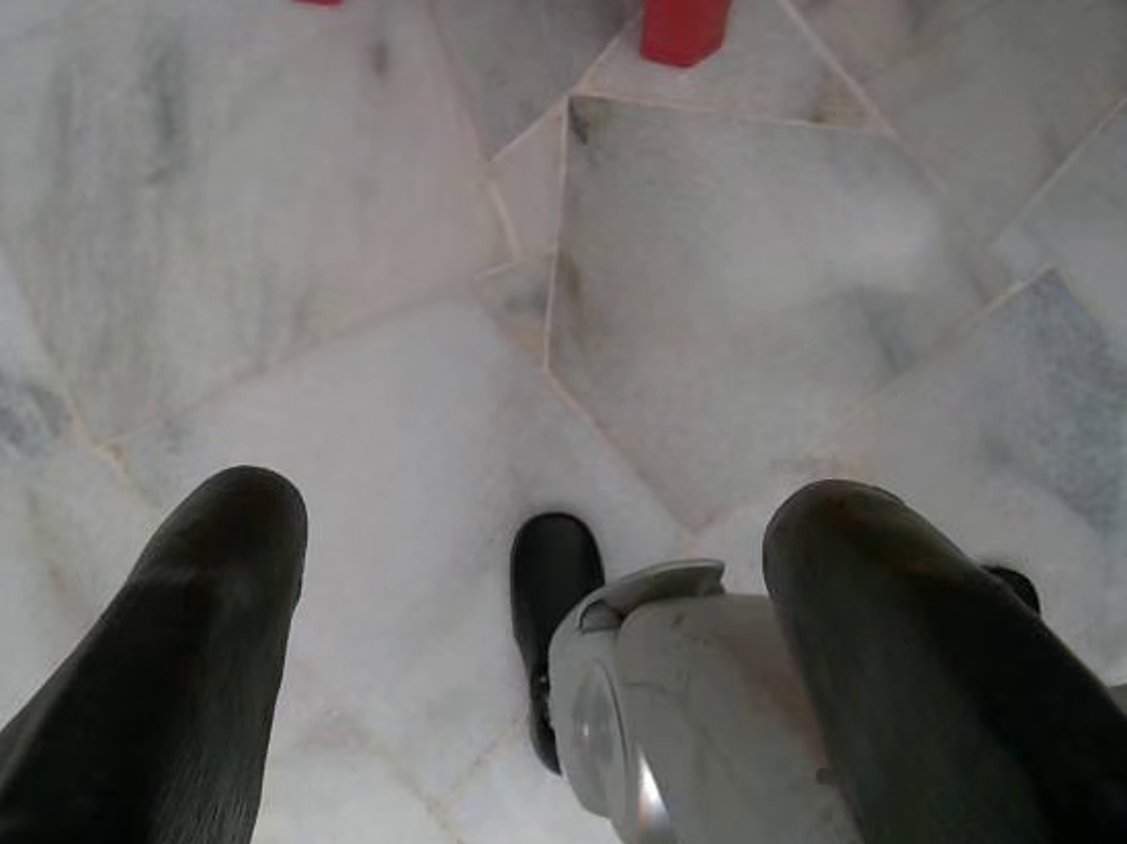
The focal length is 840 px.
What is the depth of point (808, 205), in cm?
63.1
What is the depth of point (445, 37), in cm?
63.1
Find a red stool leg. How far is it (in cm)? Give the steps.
Position in the image: (683, 29)
Edge pixels: (644, 33), (724, 33)
Span in pixels = 724 - 644 = 80 px
True span ≈ 5.9 cm
Depth = focal length · true span / span in pixels = 840 · 5.9 / 80 = 62.0 cm
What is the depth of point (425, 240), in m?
0.64
